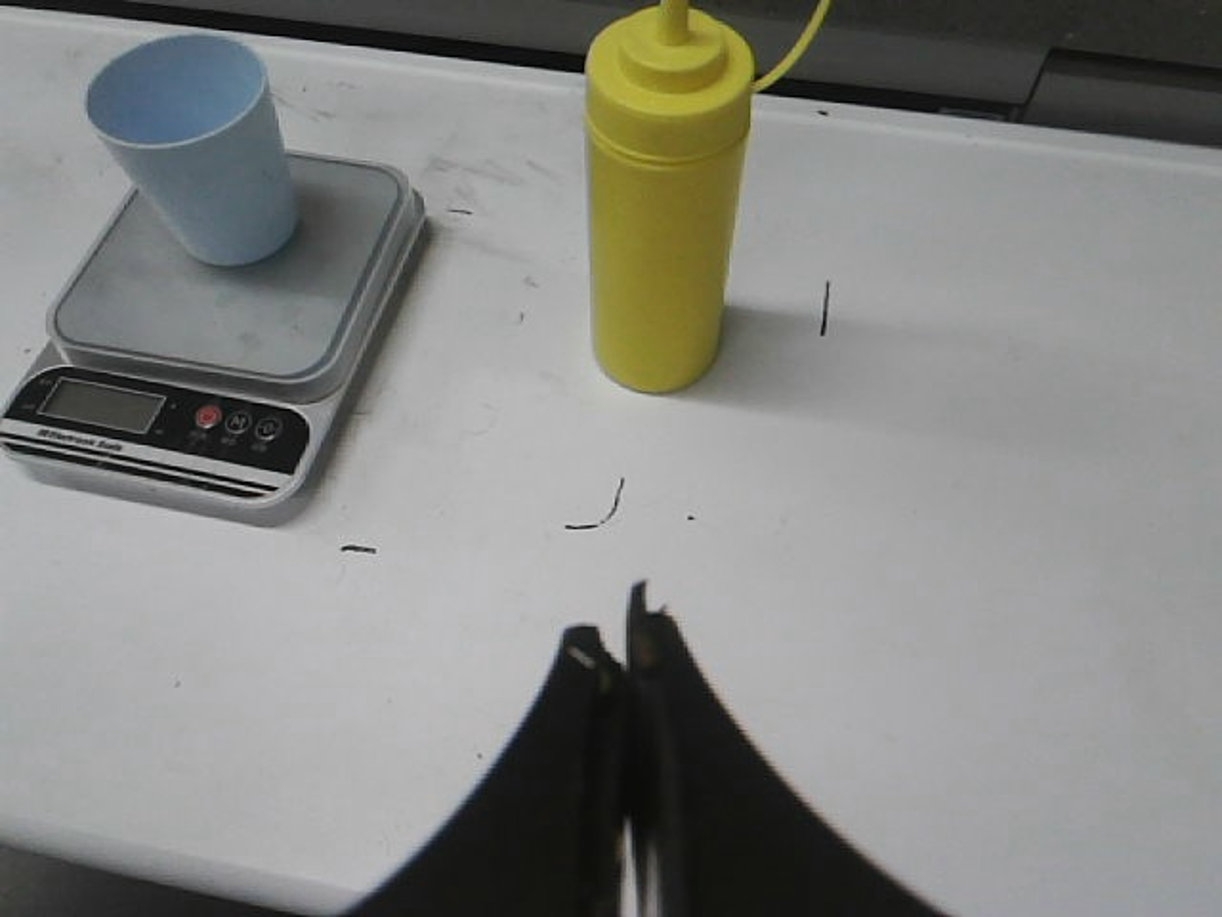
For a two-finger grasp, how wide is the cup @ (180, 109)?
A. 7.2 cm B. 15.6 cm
A
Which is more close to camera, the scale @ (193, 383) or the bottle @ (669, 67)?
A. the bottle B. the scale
A
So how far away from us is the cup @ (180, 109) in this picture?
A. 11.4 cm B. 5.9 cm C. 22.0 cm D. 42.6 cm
D
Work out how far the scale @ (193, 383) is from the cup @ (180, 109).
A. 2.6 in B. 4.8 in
B
